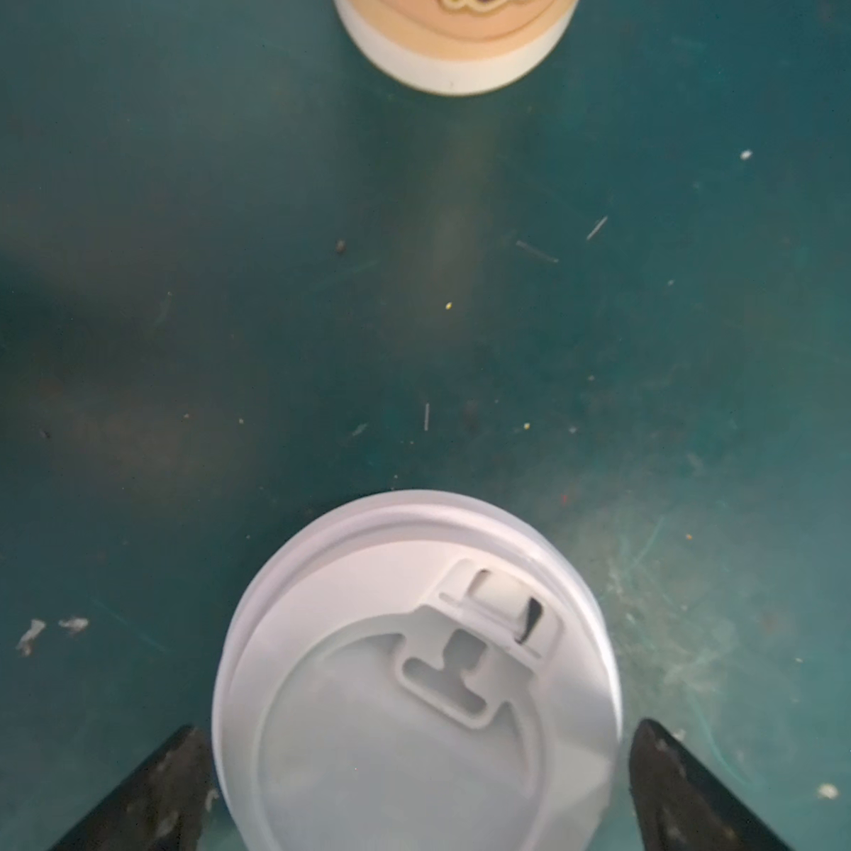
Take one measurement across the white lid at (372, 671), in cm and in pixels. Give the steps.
Real size ≈ 8.2 cm
Edges: (219, 671), (615, 671)
Apparent size = 615 − 219 = 396 px
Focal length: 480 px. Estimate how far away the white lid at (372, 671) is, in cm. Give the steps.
Distance from the camera = focal length × real size ÷ apparent size = 480 × 8.2 ÷ 396 = 9.9 cm
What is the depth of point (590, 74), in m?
0.11
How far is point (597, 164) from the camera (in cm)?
11.3
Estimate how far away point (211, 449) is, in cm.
11.2
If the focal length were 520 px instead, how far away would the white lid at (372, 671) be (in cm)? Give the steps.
Distance from the camera = focal length × real size ÷ apparent size = 520 × 8.2 ÷ 396 = 10.8 cm
